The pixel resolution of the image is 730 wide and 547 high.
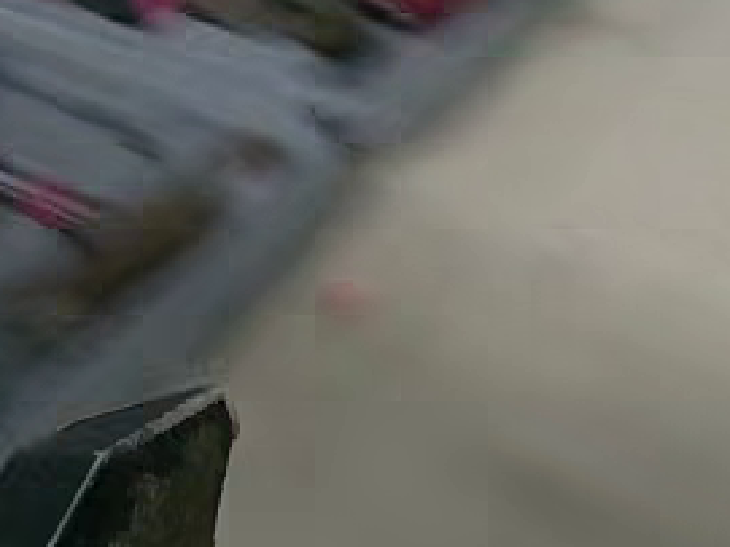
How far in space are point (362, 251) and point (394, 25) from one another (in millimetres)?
74

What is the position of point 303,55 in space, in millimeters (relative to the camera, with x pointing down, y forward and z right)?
(-56, 280, -15)

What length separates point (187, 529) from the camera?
90 millimetres

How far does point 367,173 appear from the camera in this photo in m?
0.256

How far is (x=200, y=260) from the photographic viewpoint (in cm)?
22.7

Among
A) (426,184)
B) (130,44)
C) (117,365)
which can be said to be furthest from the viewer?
(130,44)

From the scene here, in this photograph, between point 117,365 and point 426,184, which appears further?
point 426,184

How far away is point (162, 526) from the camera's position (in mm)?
83

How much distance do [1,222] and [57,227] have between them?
0.052 ft

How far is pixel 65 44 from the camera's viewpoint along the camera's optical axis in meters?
0.300

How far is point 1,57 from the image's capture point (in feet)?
0.998

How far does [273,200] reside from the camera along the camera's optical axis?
240 millimetres

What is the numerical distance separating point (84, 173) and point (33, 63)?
0.177ft

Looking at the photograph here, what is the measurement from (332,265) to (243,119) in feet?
0.161

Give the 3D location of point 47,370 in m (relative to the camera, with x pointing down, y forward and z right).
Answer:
(0.020, 0.217, -0.062)

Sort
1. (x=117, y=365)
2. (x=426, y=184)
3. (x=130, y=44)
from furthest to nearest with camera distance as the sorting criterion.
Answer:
(x=130, y=44)
(x=426, y=184)
(x=117, y=365)

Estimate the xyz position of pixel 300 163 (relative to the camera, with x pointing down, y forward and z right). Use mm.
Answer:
(-25, 249, -14)

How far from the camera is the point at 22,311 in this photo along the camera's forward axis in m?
0.232

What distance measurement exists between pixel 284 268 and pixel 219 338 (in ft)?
0.080

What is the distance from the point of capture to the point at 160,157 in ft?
0.864
